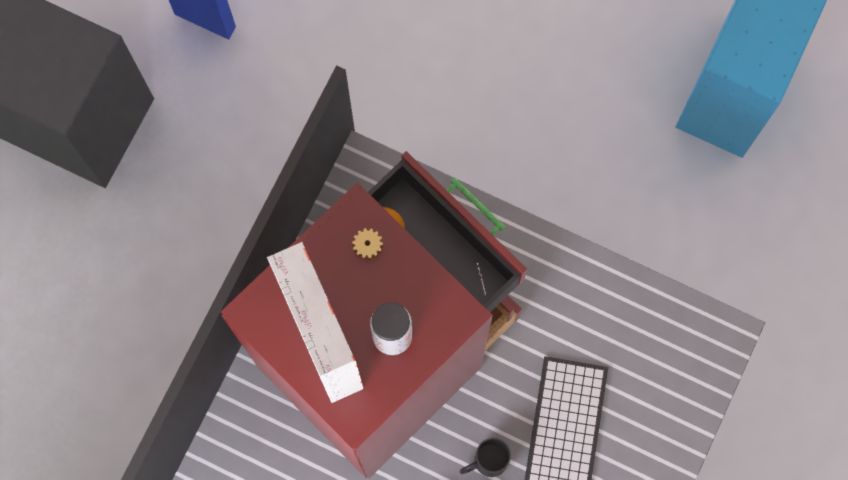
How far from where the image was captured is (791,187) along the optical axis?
4.131 metres

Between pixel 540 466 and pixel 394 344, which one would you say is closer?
pixel 394 344

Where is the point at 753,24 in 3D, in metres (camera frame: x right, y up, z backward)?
(0.752, 0.492, -3.735)

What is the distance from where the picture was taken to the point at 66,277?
4.084 meters

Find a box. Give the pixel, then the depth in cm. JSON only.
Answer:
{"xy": [316, 322], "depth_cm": 240.1}

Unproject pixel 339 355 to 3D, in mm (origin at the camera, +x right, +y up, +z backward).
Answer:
(-123, -169, -2390)

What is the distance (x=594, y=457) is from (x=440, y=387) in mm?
450

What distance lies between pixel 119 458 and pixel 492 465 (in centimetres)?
114.8

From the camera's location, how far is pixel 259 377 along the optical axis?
10.799ft

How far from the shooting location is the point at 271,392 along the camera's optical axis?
328.5cm

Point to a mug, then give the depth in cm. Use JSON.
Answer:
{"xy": [490, 458], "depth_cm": 325.0}

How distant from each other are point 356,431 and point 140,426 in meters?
1.461

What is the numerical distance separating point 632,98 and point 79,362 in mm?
1540

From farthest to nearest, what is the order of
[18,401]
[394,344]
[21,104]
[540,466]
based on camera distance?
[18,401], [21,104], [540,466], [394,344]

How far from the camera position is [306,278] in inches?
95.12

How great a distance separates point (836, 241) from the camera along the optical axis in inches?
161.42

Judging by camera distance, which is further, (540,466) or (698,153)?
(698,153)

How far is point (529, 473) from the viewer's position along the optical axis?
3.234 meters

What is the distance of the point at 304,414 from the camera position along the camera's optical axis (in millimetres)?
3216
